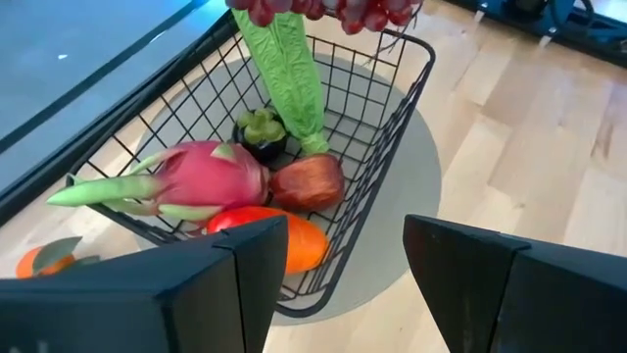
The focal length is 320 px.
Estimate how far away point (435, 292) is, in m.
0.091
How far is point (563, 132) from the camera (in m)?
0.419
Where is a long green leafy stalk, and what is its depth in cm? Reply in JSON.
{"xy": [275, 42], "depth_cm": 30.8}
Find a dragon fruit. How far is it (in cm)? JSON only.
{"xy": [210, 179], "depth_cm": 25.2}
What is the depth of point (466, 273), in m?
0.077
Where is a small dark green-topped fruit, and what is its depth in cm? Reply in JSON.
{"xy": [260, 133], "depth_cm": 31.4}
